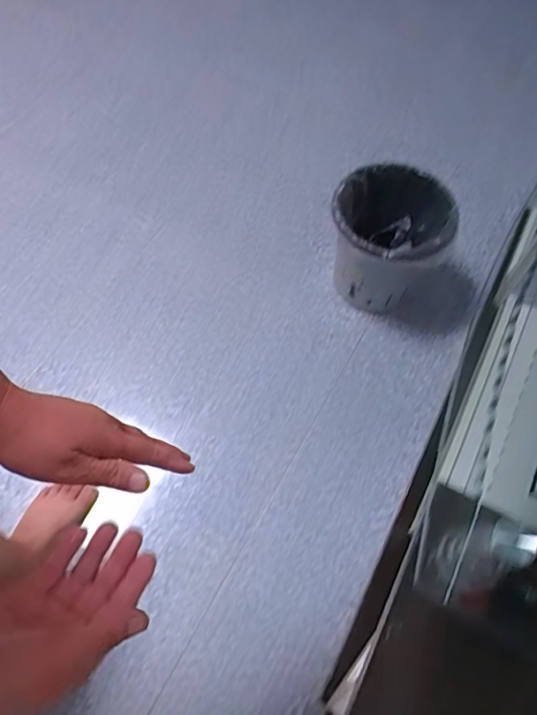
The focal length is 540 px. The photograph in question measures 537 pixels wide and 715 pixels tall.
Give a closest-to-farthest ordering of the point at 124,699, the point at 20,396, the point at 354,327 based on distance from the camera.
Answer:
the point at 20,396 → the point at 124,699 → the point at 354,327

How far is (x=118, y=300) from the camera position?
1303mm

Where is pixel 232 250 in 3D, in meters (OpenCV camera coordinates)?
(-0.092, -0.277, 1.387)

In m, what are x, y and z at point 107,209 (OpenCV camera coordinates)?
(-0.433, -0.397, 1.440)

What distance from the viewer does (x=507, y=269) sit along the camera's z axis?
1.173 metres

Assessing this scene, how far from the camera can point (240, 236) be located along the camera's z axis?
1399mm

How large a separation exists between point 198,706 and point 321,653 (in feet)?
0.750

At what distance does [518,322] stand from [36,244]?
115.7 cm

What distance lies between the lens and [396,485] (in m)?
1.084

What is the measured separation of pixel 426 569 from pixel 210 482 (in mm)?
471

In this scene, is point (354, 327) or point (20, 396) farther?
point (354, 327)

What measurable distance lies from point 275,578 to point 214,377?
440mm

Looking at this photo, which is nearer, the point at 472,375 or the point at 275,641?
the point at 275,641

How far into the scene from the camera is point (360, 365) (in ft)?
3.903

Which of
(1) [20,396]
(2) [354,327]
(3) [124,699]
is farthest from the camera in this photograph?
(2) [354,327]

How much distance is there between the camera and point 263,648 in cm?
96.1

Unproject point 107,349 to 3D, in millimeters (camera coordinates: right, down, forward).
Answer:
(-376, -20, 1251)

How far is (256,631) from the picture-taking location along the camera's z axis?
0.978 m

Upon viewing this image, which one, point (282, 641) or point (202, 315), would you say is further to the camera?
point (202, 315)

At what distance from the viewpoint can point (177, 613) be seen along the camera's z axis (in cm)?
98.3

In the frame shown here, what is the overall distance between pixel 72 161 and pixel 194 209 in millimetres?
504

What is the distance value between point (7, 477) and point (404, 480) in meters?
0.802

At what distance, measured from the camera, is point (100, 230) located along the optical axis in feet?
4.613
